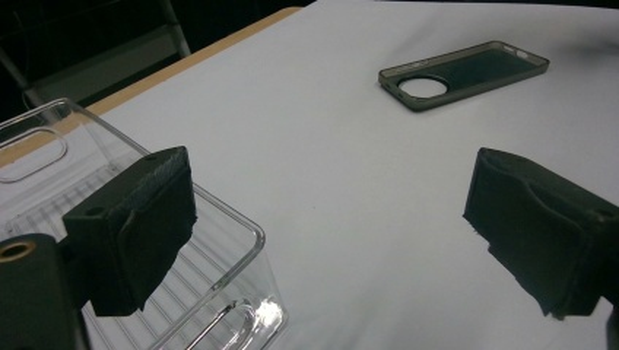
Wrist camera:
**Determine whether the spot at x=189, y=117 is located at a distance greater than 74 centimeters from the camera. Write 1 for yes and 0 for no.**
0

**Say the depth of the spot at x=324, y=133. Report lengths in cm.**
30.4

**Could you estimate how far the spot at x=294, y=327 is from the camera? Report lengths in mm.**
172

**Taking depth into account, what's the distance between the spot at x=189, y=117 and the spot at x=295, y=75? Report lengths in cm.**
14.5

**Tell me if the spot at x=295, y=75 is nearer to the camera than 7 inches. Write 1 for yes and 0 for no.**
0

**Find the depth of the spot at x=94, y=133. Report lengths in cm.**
26.4

